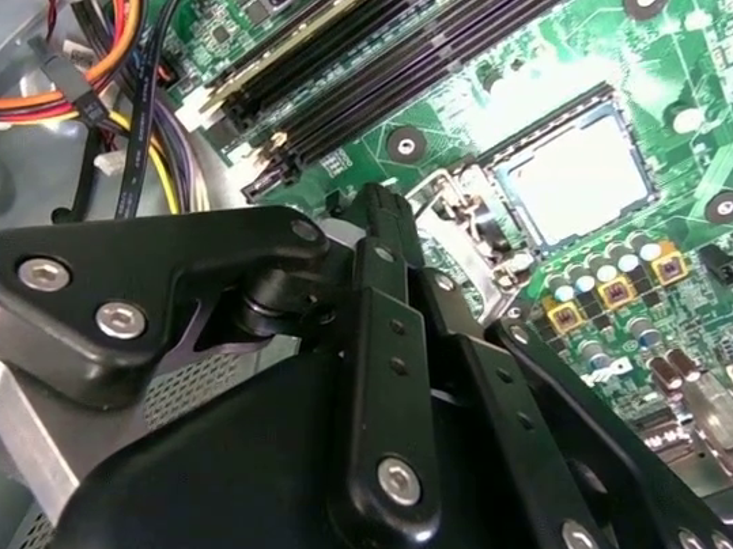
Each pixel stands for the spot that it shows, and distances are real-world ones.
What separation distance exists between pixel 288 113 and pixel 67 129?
0.078 meters

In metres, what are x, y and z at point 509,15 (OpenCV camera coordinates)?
(0.038, -0.070, 0.143)

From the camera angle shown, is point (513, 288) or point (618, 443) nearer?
point (618, 443)

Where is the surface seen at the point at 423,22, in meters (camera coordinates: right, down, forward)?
(0.015, -0.068, 0.143)

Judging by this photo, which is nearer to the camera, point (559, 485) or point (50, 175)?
point (559, 485)

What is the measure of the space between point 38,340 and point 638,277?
7.09 inches

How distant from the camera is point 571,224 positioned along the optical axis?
17.4 centimetres

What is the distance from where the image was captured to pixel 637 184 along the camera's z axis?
0.168 metres

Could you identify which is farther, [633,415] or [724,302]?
[633,415]

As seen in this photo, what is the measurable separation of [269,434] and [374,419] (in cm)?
1.4

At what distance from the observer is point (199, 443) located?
64 millimetres

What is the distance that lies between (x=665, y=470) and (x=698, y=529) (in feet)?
0.038

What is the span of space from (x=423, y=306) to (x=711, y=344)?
15.1cm

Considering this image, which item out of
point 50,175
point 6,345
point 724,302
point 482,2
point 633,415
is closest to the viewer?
point 6,345

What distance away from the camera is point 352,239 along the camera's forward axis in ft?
0.427

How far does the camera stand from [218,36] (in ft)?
0.478

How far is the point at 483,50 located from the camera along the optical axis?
0.148 meters

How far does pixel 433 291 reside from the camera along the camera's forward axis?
121mm

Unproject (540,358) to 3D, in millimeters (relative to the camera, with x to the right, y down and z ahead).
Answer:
(37, 18, 117)

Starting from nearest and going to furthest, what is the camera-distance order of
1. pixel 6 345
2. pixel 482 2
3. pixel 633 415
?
pixel 6 345, pixel 482 2, pixel 633 415

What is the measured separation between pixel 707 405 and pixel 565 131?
0.123 meters

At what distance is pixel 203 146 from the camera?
168mm

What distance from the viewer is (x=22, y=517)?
16.0cm
